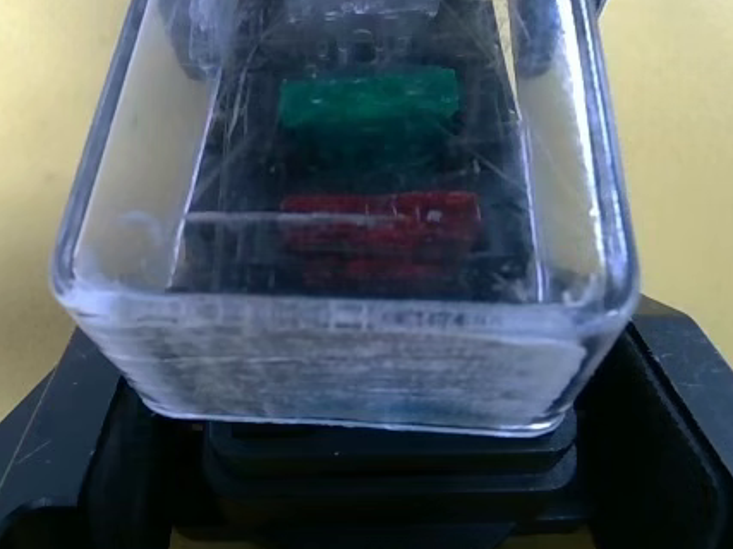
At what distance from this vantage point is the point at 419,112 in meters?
0.068

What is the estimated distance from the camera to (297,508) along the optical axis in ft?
0.231

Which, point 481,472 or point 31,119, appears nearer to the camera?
point 481,472

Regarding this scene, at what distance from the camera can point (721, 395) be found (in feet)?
0.215

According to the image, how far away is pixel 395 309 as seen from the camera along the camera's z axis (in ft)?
0.171

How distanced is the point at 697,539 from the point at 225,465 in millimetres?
43

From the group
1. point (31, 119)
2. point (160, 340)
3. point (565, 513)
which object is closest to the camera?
point (160, 340)

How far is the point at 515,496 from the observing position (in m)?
0.071

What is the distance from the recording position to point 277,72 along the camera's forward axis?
0.234 ft

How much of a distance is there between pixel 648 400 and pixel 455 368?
0.024 metres

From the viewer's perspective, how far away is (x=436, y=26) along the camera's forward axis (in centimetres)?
7.4

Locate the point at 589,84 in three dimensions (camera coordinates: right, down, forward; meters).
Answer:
(0.021, -0.018, 0.065)

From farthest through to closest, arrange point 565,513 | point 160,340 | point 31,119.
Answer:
1. point 31,119
2. point 565,513
3. point 160,340

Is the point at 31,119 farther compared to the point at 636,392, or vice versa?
the point at 31,119

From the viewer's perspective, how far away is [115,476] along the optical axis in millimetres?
61

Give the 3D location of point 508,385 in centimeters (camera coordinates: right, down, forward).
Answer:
(1.2, 0.9, 5.8)

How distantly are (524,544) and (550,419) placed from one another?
0.027 meters

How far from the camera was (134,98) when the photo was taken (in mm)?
60

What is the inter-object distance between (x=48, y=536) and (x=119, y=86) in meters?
0.040

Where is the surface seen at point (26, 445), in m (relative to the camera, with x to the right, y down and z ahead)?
(-0.031, 0.015, 0.059)

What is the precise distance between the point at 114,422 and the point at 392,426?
0.025m

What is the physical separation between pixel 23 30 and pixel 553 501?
133 millimetres
